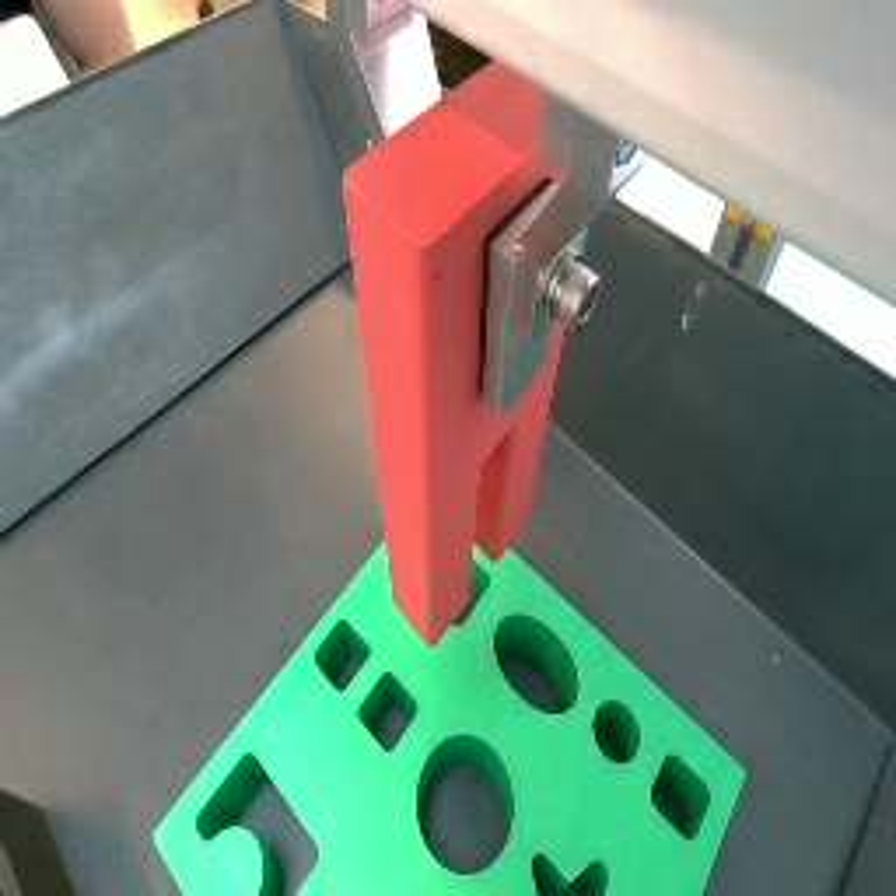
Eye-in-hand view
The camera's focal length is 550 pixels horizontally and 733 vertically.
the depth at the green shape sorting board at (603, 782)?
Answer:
29.6 cm
